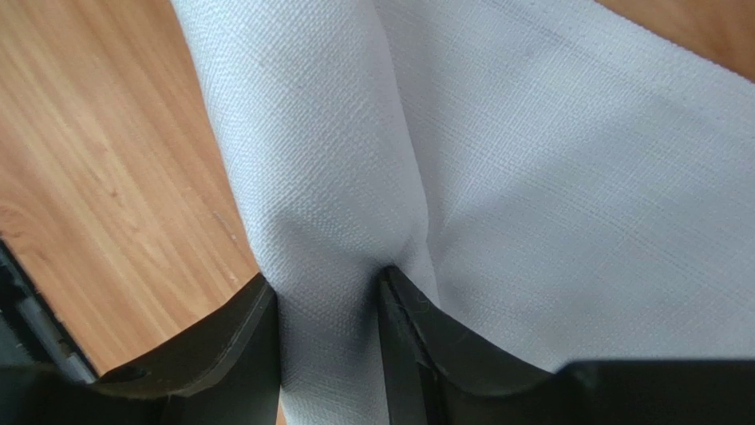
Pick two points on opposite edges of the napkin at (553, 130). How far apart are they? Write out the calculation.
Physical size ~ 11.5 cm
Endpoints: (243, 224), (738, 75)
Size in pixels = sqrt((738 - 243)**2 + (224 - 75)**2) = 517 px
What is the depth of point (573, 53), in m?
0.121
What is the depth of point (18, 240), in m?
0.237
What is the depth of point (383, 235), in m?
0.125
